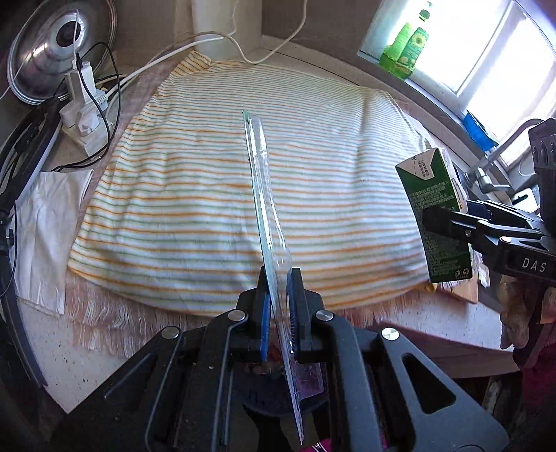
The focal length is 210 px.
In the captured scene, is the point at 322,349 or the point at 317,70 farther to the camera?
the point at 317,70

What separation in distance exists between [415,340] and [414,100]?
0.602 metres

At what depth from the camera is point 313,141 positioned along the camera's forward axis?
0.919 feet

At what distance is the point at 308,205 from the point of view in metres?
0.225

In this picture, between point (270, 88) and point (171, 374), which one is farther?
point (270, 88)

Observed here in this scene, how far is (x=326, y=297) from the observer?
0.188 meters

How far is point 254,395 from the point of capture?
0.442 feet

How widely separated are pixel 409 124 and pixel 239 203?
1.434 feet

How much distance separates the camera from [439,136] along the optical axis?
48.6 centimetres

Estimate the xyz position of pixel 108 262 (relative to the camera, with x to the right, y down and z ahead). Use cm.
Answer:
(-15.4, 3.9, 14.5)

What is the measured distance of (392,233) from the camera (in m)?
0.219

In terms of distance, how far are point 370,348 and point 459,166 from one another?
682 mm

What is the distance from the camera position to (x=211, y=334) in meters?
0.065

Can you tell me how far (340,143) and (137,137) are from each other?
28.4 cm

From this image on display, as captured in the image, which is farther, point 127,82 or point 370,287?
point 127,82

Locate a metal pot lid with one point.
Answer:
[59, 45]

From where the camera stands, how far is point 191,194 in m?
0.198

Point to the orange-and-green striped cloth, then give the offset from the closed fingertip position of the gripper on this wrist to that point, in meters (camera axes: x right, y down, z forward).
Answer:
(194, 194), offset (-0.082, -0.059, 0.067)

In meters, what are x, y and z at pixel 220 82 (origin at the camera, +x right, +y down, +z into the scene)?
(-0.106, -0.248, 0.318)
